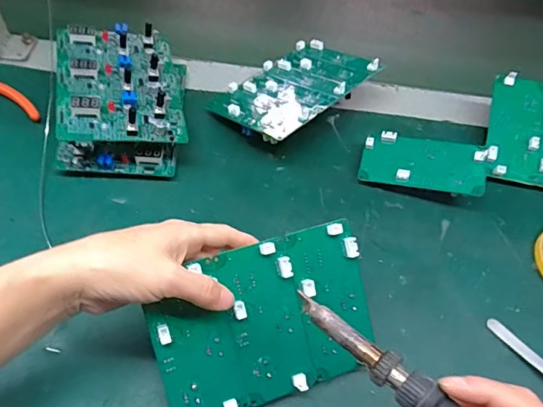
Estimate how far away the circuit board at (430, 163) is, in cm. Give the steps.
Edge pixels: (361, 154), (487, 171)
Real size ≈ 11.3 cm
Size in pixels = √((487 − 361)² + (171 − 154)²) = 127 px
Focal length ≈ 450 px
Distance = focal length × real size / size in pixels = 450 × 11.3 / 127 = 40.0 cm
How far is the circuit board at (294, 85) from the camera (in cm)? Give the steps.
Edge pixels: (207, 108), (381, 65)
Real size ≈ 17.5 cm
Size in pixels = √((381 − 207)² + (108 − 65)²) = 179 px
Distance = focal length × real size / size in pixels = 450 × 17.5 / 179 = 44.0 cm
